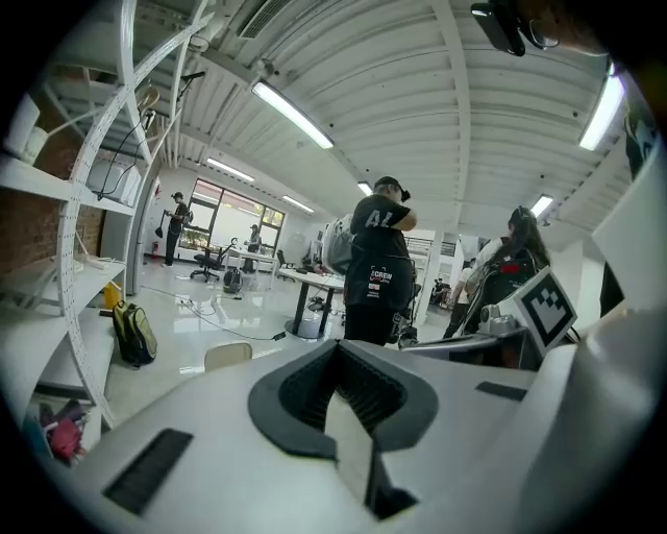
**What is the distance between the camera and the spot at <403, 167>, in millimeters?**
Approx. 2241 millimeters.

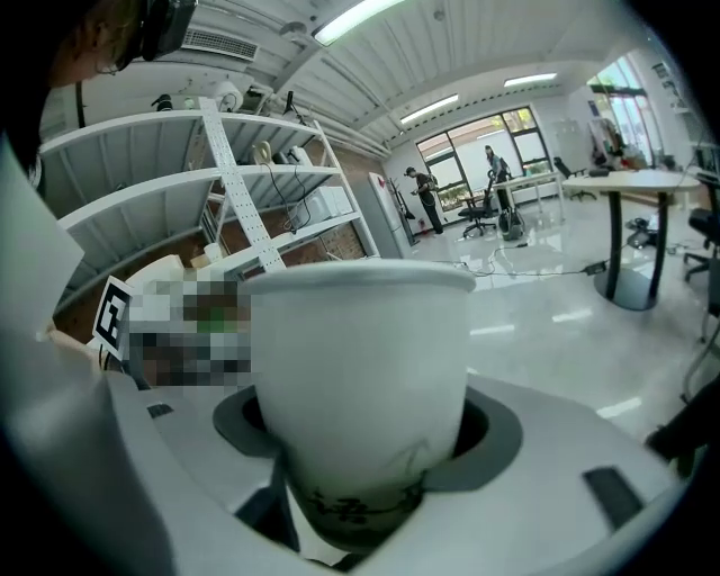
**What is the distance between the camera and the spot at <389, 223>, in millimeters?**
Approx. 2104 millimeters.

